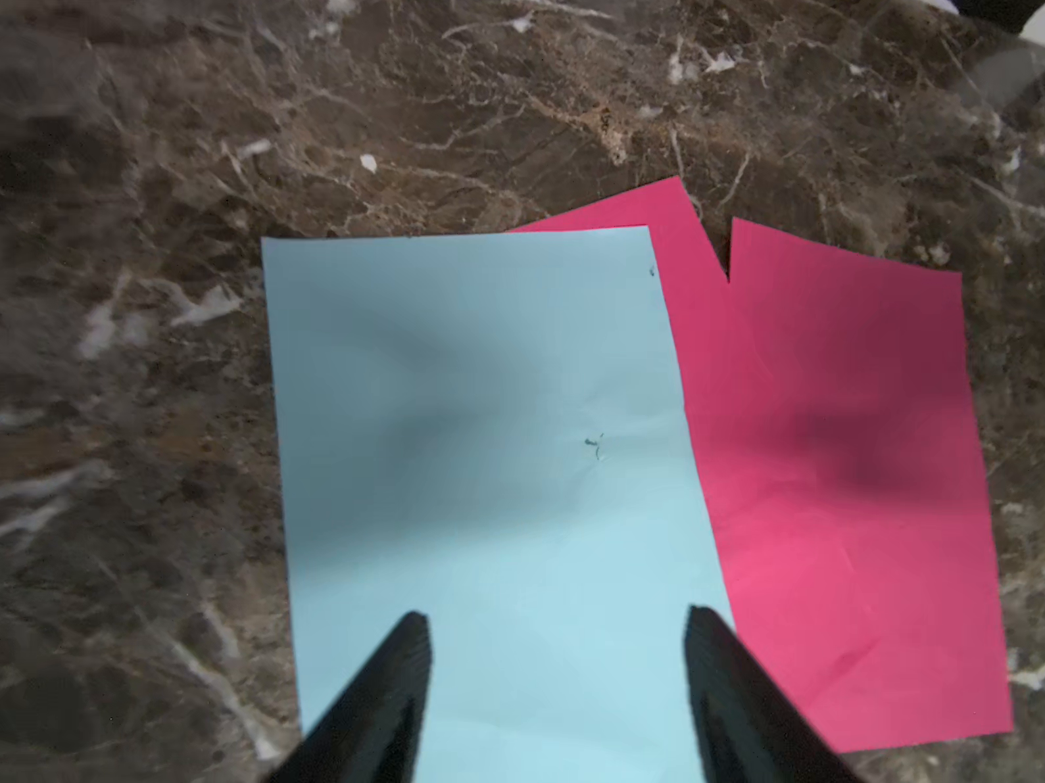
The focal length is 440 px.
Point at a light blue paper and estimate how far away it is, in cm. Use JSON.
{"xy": [494, 496], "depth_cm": 15.7}
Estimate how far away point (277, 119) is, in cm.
16.0
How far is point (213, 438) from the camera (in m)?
0.137
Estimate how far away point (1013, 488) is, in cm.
23.1
